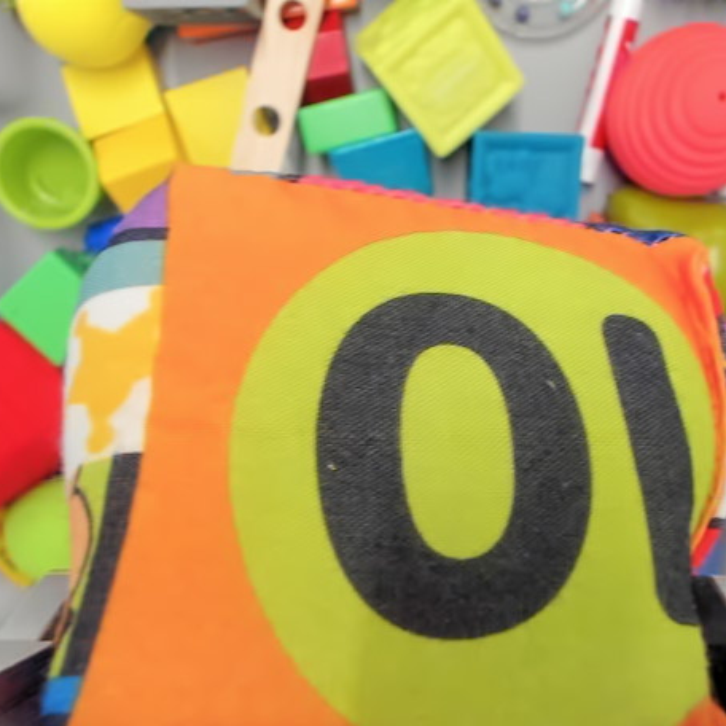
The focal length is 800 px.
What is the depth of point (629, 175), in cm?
42.5
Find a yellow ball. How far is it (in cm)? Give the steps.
Pixel: (91, 32)
Endpoints: (31, 34), (145, 34)
Span in pixels = 145 - 31 = 114 px
Actual span ≈ 5.2 cm
Distance = focal length * actual span / span in pixels = 800 * 5.2 / 114 = 36.5 cm
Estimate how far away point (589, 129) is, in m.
0.433
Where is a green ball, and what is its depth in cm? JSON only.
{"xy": [37, 540], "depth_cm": 44.8}
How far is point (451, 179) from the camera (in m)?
0.455
